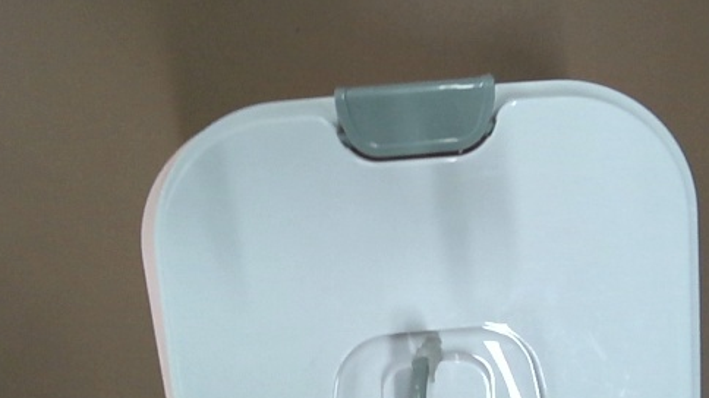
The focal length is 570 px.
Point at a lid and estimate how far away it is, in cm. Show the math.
Pixel: (390, 332)
Edge pixels: (160, 349), (696, 339)
Apparent size = √((696 − 160)² + (349 − 339)²) = 536 px
True size ≈ 24.0 cm
Distance from the camera = focal length × true size ÷ apparent size = 570 × 24.0 ÷ 536 = 25.5 cm
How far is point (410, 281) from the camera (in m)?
0.245
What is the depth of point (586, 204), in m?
0.238
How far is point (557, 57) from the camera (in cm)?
37.2
